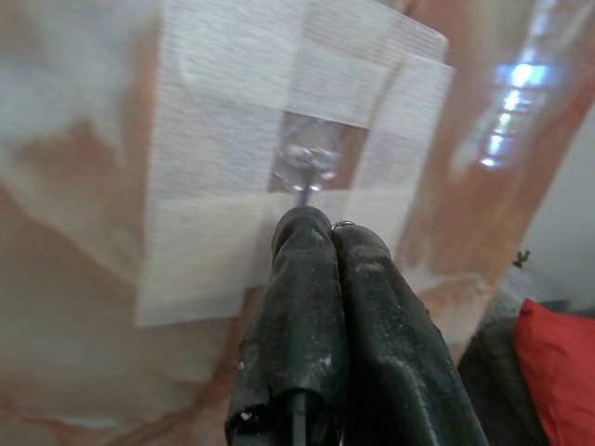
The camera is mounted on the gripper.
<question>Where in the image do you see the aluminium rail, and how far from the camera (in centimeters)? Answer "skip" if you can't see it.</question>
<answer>skip</answer>
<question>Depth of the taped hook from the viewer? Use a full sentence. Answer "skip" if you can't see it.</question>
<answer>Looking through the camera, the taped hook is about 11.7cm away.</answer>
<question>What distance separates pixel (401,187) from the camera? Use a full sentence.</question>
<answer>From the lens, pixel (401,187) is about 14.3cm away.</answer>
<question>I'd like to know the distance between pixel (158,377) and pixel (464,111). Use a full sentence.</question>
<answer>Pixel (158,377) and pixel (464,111) sit about 14.6cm from each other.</answer>
